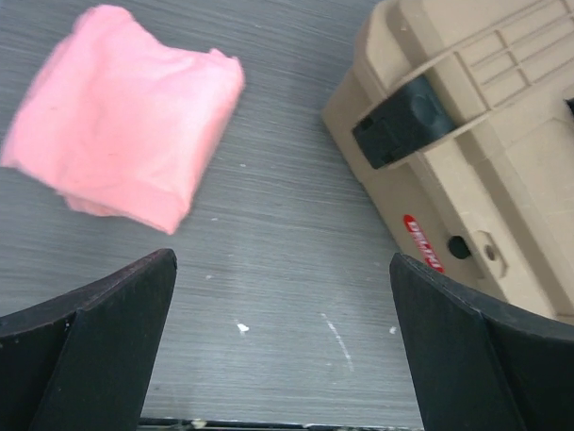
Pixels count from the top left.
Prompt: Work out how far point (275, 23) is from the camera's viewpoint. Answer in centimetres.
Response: approximately 48.1 centimeters

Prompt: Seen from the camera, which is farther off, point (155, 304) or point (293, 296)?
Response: point (293, 296)

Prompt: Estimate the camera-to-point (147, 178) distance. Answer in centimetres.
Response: approximately 38.0 centimeters

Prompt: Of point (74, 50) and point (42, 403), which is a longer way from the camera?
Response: point (74, 50)

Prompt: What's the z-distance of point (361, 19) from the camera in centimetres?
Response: approximately 51.8 centimeters

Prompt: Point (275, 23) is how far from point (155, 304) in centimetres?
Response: approximately 45.5 centimeters

